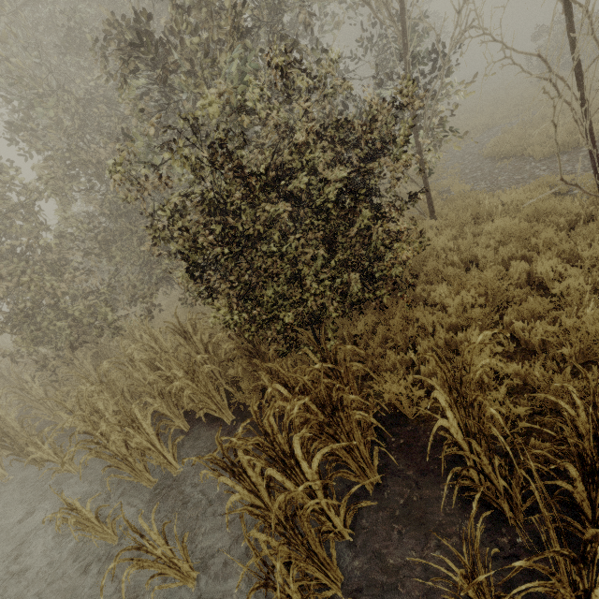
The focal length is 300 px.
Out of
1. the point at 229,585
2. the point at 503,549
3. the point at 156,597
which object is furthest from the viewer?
the point at 156,597

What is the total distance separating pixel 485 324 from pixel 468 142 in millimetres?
15726

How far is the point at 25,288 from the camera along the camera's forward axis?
7023 mm

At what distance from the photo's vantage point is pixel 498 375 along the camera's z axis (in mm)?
3973

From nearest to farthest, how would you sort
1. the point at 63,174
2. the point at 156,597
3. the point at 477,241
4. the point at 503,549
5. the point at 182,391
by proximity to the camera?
the point at 503,549 < the point at 156,597 < the point at 182,391 < the point at 477,241 < the point at 63,174

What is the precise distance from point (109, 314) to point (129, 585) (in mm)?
5749

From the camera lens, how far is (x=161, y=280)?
973 centimetres

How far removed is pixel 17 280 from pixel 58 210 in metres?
2.21

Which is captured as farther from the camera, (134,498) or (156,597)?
(134,498)

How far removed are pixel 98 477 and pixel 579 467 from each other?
7180 millimetres

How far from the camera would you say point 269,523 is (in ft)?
7.51

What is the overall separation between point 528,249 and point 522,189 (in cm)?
296

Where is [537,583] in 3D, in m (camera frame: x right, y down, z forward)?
(1.13, 1.35, 1.42)

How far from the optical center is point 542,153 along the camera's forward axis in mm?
9766

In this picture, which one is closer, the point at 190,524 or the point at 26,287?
the point at 190,524

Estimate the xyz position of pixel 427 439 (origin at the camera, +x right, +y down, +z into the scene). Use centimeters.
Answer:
(157, 172, 367)

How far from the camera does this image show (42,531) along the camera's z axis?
5.18 m

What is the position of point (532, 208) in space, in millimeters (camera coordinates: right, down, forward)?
(4699, -1844, 6051)

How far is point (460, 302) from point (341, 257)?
2097 mm

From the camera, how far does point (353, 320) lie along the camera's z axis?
6074mm

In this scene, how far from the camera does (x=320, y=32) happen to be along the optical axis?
1020cm

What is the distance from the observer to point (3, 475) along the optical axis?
7.02 metres

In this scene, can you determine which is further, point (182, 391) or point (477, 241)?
point (477, 241)
